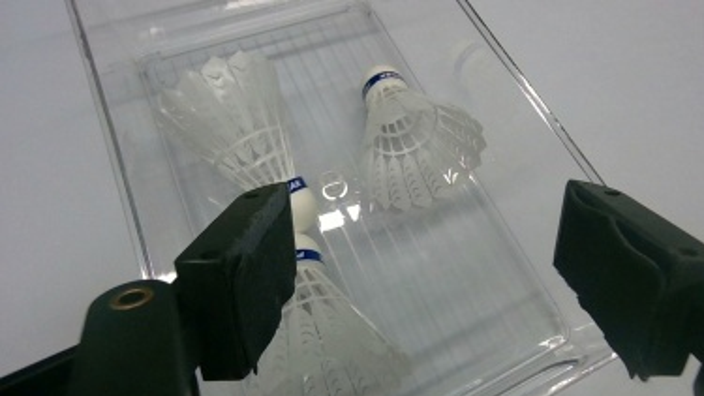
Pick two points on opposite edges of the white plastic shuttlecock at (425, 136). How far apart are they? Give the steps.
Real size ≈ 6.3 cm
Edges: (364, 138), (480, 135)
Size in the image = √((480 - 364)² + (138 - 135)²) = 116 px
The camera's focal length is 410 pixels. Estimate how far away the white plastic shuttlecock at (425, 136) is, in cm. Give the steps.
Distance from the camera = focal length · real size / size in the image = 410 · 6.3 / 116 = 22.3 cm
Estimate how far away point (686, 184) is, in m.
0.251
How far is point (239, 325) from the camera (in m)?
0.076
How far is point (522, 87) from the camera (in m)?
0.270
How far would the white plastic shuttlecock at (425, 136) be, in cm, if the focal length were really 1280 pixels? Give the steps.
Distance from the camera = focal length · real size / size in the image = 1280 · 6.3 / 116 = 69.5 cm
